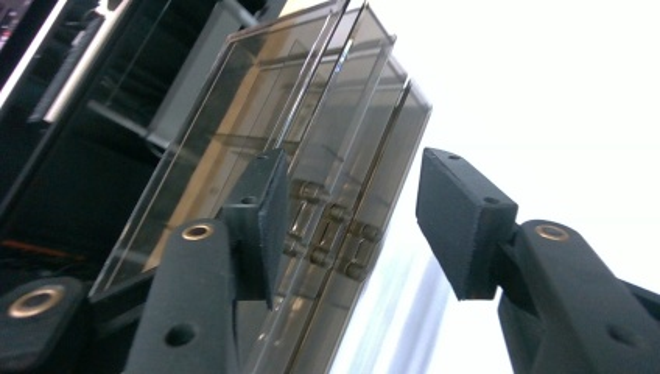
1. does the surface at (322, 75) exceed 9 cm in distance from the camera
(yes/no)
yes
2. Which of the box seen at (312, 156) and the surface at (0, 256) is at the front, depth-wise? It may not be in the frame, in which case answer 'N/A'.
box seen at (312, 156)
